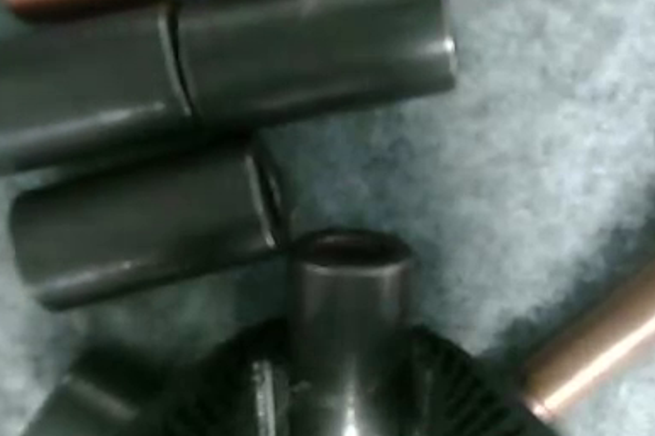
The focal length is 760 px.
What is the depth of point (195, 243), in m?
0.098
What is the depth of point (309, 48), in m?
0.092
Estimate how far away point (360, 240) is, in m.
0.108
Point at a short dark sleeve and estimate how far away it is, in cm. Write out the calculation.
Position in the image: (343, 333)
Edges: (291, 360), (411, 360)
Span in pixels = 411 - 291 = 120 px
Physical span ≈ 1.7 cm
Depth = focal length × physical span / span in pixels = 760 × 1.7 / 120 = 10.8 cm
